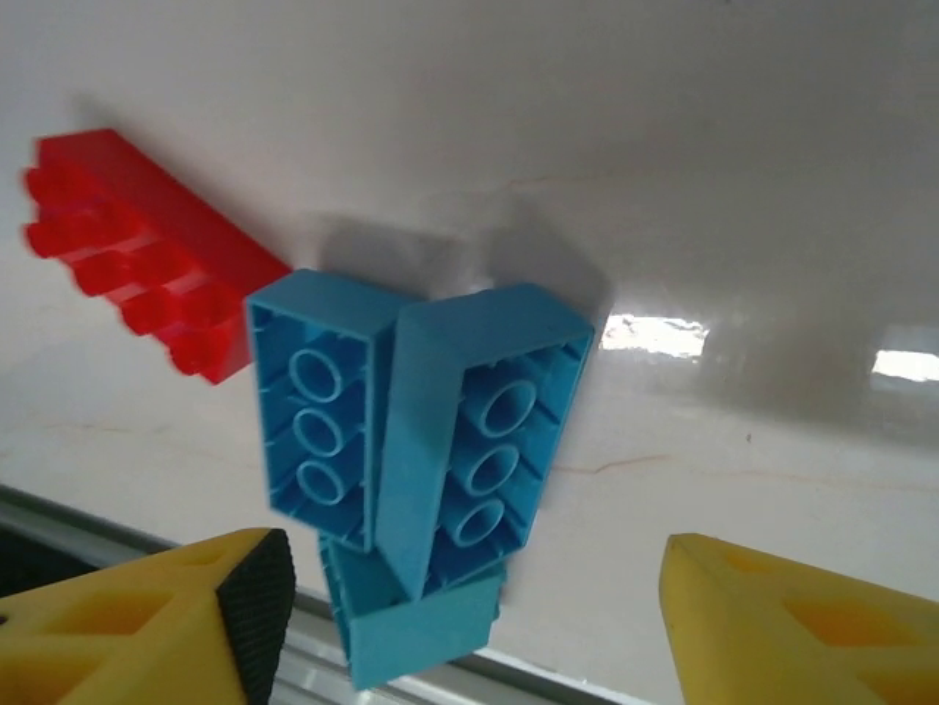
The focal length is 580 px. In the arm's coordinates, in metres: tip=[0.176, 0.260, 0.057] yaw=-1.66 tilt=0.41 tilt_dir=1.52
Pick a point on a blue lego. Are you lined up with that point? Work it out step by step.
Blue lego: pixel (487, 367)
Spot straight below the gripper: (541, 441)
Error right in the image ≈ -0.007 m
Error up in the image ≈ 0.022 m
Image right, in the arm's axes = (cos(yaw), sin(yaw)) = (cos(-1.66), sin(-1.66)) = (-0.089, -0.996)
Image up, in the arm's axes = (-sin(yaw), cos(yaw)) = (0.996, -0.089)
Move = error right × image right + error up × image up = -0.007 × (-0.089, -0.996) + 0.022 × (0.996, -0.089) = (0.023, 0.005) m
Target = tip + move = (0.176, 0.260) + (0.023, 0.005) = (0.199, 0.265) m
Distance to move = √(0.023² + 0.005²) = 0.024 m
Lined up (within 0.02 m)? 0.024 ≥ 0.02, so no
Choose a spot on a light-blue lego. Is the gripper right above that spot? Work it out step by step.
Light-blue lego: pixel (396, 638)
Spot straight below the gripper: (541, 441)
Error right in the image ≈ -0.027 m
Error up in the image ≈ -0.055 m
Image right, in the arm's axes = (cos(yaw), sin(yaw)) = (cos(-1.66), sin(-1.66)) = (-0.089, -0.996)
Image up, in the arm's axes = (-sin(yaw), cos(yaw)) = (0.996, -0.089)
Move = error right × image right + error up × image up = -0.027 × (-0.089, -0.996) + (-0.055) × (0.996, -0.089) = (-0.052, 0.032) m
Target = tip + move = (0.176, 0.260) + (-0.052, 0.032) = (0.124, 0.292) m
Distance to move = √((-0.052)² + 0.032²) = 0.061 m
Lined up (within 0.02 m)? 0.061 ≥ 0.02, so no
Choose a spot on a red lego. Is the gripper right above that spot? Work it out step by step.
Red lego: pixel (141, 243)
Spot straight below the gripper: (541, 441)
Error right in the image ≈ -0.099 m
Error up in the image ≈ 0.032 m
Image right, in the arm's axes = (cos(yaw), sin(yaw)) = (cos(-1.66), sin(-1.66)) = (-0.089, -0.996)
Image up, in the arm's axes = (-sin(yaw), cos(yaw)) = (0.996, -0.089)
Move = error right × image right + error up × image up = -0.099 × (-0.089, -0.996) + 0.032 × (0.996, -0.089) = (0.041, 0.096) m
Target = tip + move = (0.176, 0.260) + (0.041, 0.096) = (0.217, 0.356) m
Distance to move = √(0.041² + 0.096²) = 0.104 m
Lined up (within 0.02 m)? 0.104 ≥ 0.02, so no
